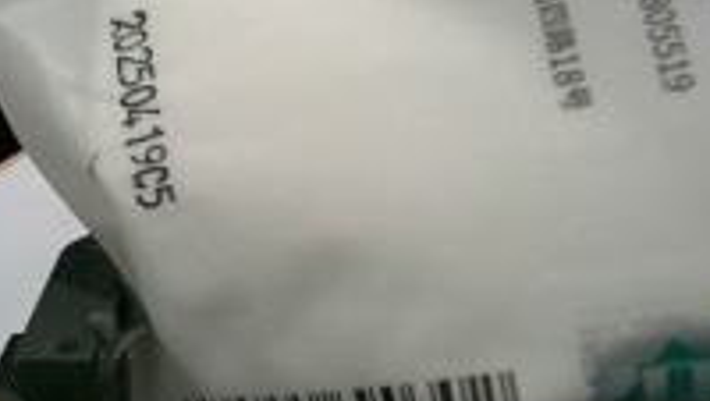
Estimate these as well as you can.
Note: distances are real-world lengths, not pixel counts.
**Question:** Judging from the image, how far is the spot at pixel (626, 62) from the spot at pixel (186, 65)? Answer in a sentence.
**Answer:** Between the spot at pixel (626, 62) and the spot at pixel (186, 65), the distance is 1.9 inches.

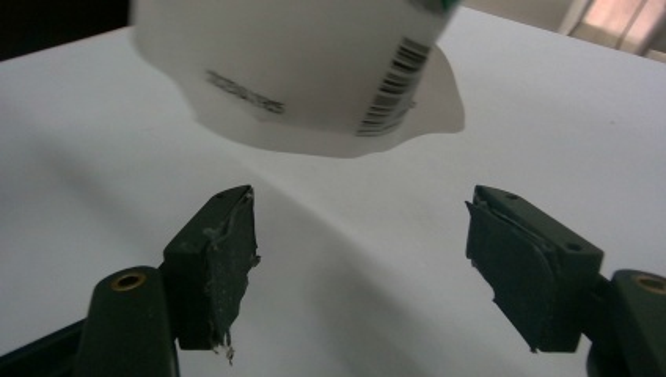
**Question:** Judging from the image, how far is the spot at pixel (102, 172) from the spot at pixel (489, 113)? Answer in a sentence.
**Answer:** Between the spot at pixel (102, 172) and the spot at pixel (489, 113), the distance is 9.1 inches.

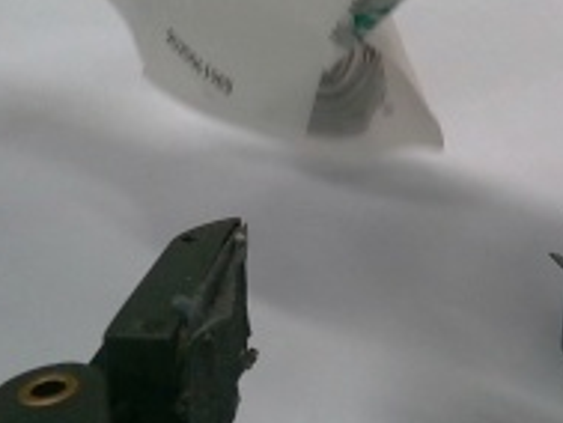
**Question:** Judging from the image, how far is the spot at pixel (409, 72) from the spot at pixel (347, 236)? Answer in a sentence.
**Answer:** Between the spot at pixel (409, 72) and the spot at pixel (347, 236), the distance is 2.9 inches.

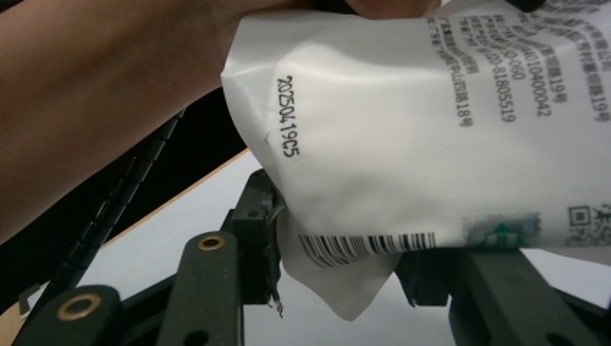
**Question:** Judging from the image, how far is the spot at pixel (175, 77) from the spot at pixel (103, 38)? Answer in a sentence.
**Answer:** Between the spot at pixel (175, 77) and the spot at pixel (103, 38), the distance is 1.2 inches.

